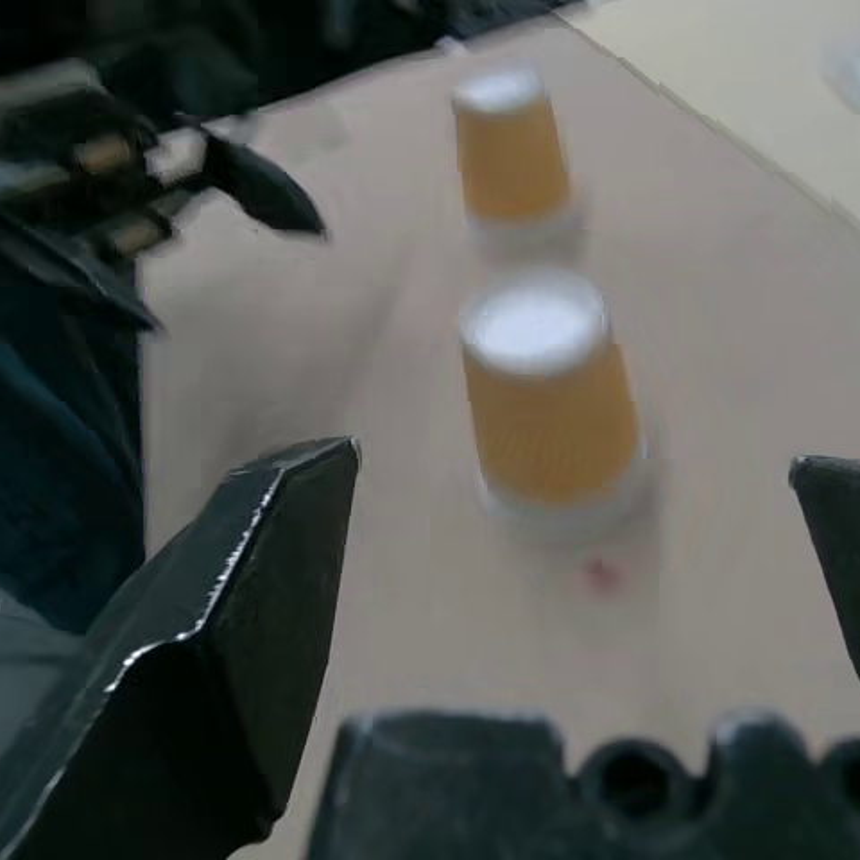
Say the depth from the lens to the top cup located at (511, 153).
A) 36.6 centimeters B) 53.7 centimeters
A) 36.6 centimeters
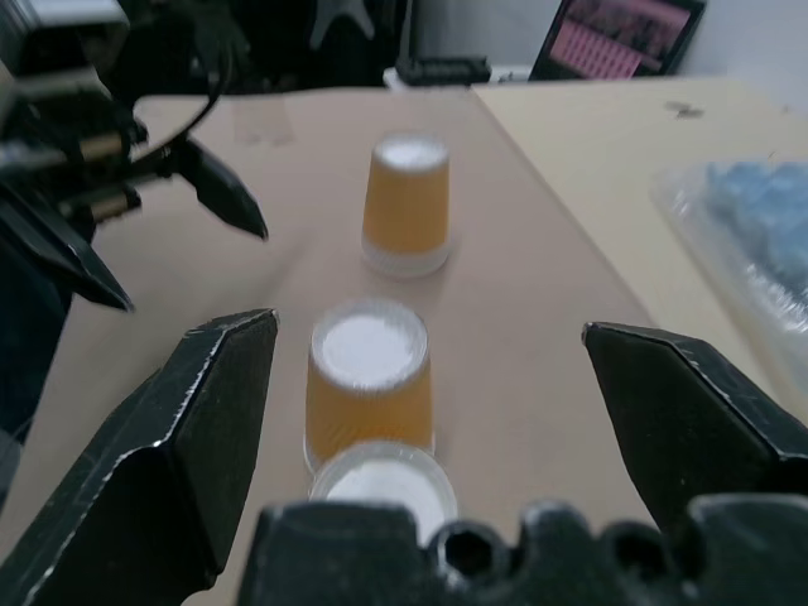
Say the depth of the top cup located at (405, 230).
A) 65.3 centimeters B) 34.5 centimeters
B) 34.5 centimeters
